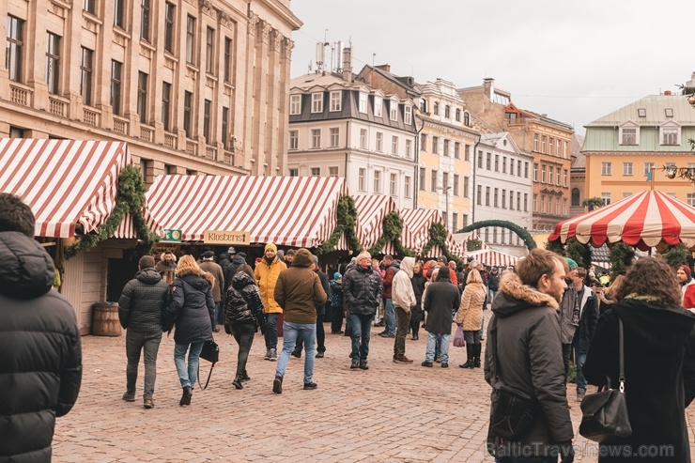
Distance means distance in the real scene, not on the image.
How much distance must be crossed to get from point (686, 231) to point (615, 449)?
11.2 metres

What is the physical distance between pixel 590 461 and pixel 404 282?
901 cm

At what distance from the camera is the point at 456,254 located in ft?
125

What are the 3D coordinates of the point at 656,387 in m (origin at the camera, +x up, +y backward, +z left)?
(-0.82, -4.93, -1.62)

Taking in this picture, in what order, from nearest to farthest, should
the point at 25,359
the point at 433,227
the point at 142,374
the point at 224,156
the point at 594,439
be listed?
the point at 25,359
the point at 594,439
the point at 142,374
the point at 433,227
the point at 224,156

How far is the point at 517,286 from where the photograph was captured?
518 cm

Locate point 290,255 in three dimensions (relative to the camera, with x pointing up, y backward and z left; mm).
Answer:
(-467, -18000, 1087)

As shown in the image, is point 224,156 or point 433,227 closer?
point 433,227

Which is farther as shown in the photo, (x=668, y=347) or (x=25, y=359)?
(x=668, y=347)

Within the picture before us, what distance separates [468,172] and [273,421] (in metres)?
68.9

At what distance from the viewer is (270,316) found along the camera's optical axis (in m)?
15.9

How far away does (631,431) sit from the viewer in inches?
190

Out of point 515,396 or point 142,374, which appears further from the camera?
point 142,374

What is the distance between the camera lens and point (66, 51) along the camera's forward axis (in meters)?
31.5

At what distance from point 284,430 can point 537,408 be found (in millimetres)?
4866

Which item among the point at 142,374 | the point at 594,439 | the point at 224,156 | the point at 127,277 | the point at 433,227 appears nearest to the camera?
the point at 594,439

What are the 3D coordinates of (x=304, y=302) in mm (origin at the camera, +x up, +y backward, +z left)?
(-958, -12617, 573)

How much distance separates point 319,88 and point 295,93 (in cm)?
213

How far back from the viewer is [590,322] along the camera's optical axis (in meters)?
12.4

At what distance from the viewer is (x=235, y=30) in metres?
44.8

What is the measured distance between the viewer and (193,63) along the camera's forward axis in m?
41.3

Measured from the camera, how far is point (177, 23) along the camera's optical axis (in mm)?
39469

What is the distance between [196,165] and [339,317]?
1963cm
